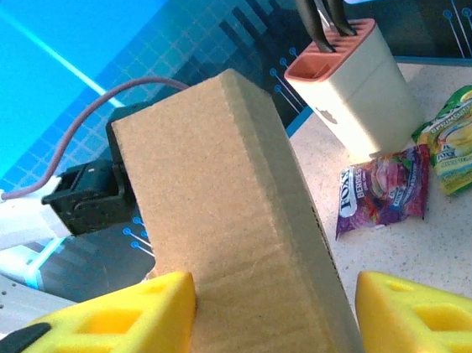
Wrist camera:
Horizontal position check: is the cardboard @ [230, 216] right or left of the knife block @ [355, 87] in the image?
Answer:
left
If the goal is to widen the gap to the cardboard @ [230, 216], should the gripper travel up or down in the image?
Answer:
down
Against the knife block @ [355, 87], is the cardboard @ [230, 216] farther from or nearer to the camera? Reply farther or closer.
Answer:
closer
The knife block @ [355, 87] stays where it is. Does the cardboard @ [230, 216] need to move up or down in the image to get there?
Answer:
up
